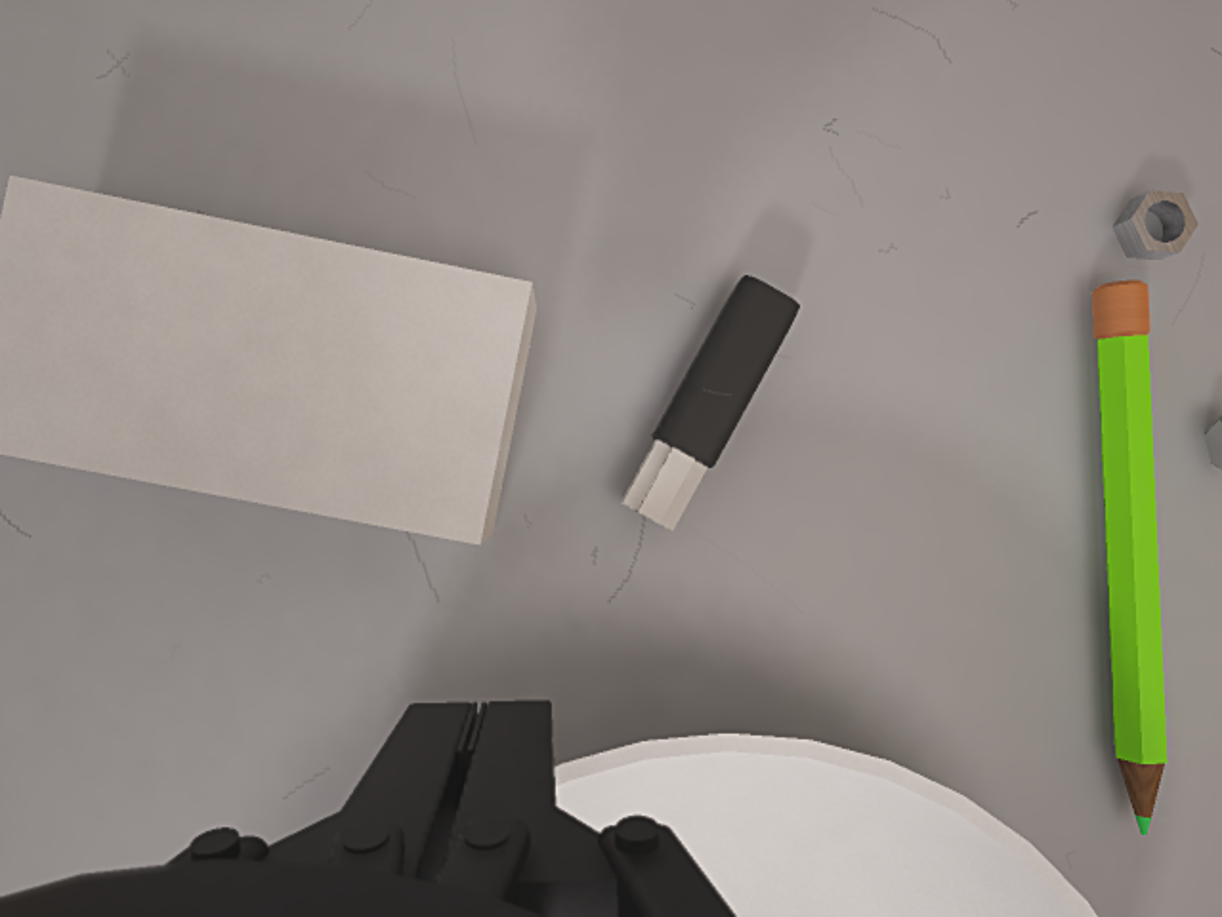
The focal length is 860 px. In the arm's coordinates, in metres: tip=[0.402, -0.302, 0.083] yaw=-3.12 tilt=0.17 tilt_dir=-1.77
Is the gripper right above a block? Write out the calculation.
Block: at (256, 362)
Where the gripper would land: (508, 658)
Gap right in the picture ≈ -0.043 m
Gap up in the picture ≈ 0.061 m
Picture right, in the arm's axes = (cos(yaw), sin(yaw)) = (cos(-3.12), sin(-3.12)) = (-1.000, -0.022)
Picture up, in the arm's axes = (-sin(yaw), cos(yaw)) = (0.022, -1.000)
Move = gap right × picture right + gap up × picture up = -0.043 × (-1.000, -0.022) + 0.061 × (0.022, -1.000) = (0.044, -0.060) m
Target = tip + move = (0.402, -0.302) + (0.044, -0.060) = (0.446, -0.362) m
Distance to move = √(0.044² + (-0.060)²) = 0.074 m
Lined up (within 0.02 m)? 0.074 ≥ 0.02, so no
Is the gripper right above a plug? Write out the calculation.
Plug: at (711, 400)
Where the gripper would land: (508, 658)
Gap right in the picture ≈ 0.042 m
Gap up in the picture ≈ 0.053 m
Picture right, in the arm's axes = (cos(yaw), sin(yaw)) = (cos(-3.12), sin(-3.12)) = (-1.000, -0.022)
Picture up, in the arm's axes = (-sin(yaw), cos(yaw)) = (0.022, -1.000)
Move = gap right × picture right + gap up × picture up = 0.042 × (-1.000, -0.022) + 0.053 × (0.022, -1.000) = (-0.041, -0.054) m
Target = tip + move = (0.402, -0.302) + (-0.041, -0.054) = (0.361, -0.356) m
Distance to move = √((-0.041)² + (-0.054)²) = 0.068 m
Lined up (within 0.02 m)? 0.068 ≥ 0.02, so no
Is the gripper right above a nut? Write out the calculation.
Nut: at (1169, 216)
Where the gripper would land: (508, 658)
Gap right in the picture ≈ 0.145 m
Gap up in the picture ≈ 0.092 m
Picture right, in the arm's axes = (cos(yaw), sin(yaw)) = (cos(-3.12), sin(-3.12)) = (-1.000, -0.022)
Picture up, in the arm's axes = (-sin(yaw), cos(yaw)) = (0.022, -1.000)
Move = gap right × picture right + gap up × picture up = 0.145 × (-1.000, -0.022) + 0.092 × (0.022, -1.000) = (-0.143, -0.095) m
Target = tip + move = (0.402, -0.302) + (-0.143, -0.095) = (0.259, -0.397) m
Distance to move = √((-0.143)² + (-0.095)²) = 0.172 m
Lined up (within 0.02 m)? 0.172 ≥ 0.02, so no
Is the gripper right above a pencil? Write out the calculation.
Pencil: at (1131, 539)
Where the gripper would land: (508, 658)
Gap right in the picture ≈ 0.130 m
Gap up in the picture ≈ 0.023 m
Picture right, in the arm's axes = (cos(yaw), sin(yaw)) = (cos(-3.12), sin(-3.12)) = (-1.000, -0.022)
Picture up, in the arm's axes = (-sin(yaw), cos(yaw)) = (0.022, -1.000)
Move = gap right × picture right + gap up × picture up = 0.130 × (-1.000, -0.022) + 0.023 × (0.022, -1.000) = (-0.129, -0.026) m
Target = tip + move = (0.402, -0.302) + (-0.129, -0.026) = (0.273, -0.328) m
Distance to move = √((-0.129)² + (-0.026)²) = 0.132 m
Lined up (within 0.02 m)? 0.132 ≥ 0.02, so no
